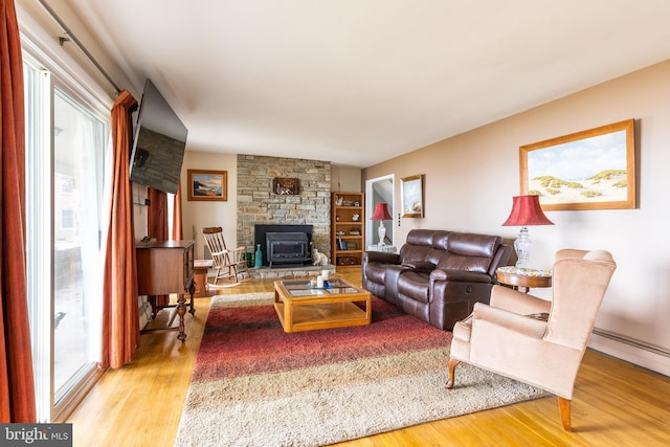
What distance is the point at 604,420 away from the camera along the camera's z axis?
70.0 inches

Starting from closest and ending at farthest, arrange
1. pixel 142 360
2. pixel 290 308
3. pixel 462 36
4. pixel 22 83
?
pixel 22 83 → pixel 462 36 → pixel 142 360 → pixel 290 308

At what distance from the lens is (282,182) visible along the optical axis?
6.33 meters

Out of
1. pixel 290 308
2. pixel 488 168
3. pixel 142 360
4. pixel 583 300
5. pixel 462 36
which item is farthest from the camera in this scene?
pixel 488 168

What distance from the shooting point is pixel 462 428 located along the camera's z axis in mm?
1690

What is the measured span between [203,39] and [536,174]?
3.38m

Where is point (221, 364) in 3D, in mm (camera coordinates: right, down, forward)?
(-864, 1075, 2375)

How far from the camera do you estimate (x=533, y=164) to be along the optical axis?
338 centimetres

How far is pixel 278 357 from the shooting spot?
2.52 meters

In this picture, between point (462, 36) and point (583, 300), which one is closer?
point (583, 300)

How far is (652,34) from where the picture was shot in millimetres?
2039

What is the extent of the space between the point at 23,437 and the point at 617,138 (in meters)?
4.12

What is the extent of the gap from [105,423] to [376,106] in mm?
3378

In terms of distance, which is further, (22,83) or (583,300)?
(583,300)

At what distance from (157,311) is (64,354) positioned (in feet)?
4.88

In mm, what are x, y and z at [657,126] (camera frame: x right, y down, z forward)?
(2516, -758, 2432)

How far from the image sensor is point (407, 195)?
226 inches

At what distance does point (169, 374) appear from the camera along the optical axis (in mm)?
2258

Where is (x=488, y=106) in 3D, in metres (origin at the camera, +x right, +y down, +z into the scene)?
(1.66, -1.27, 3.37)

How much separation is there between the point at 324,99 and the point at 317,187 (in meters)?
3.46

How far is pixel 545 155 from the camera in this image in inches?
128

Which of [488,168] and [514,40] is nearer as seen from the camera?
[514,40]

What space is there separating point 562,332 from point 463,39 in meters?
1.91
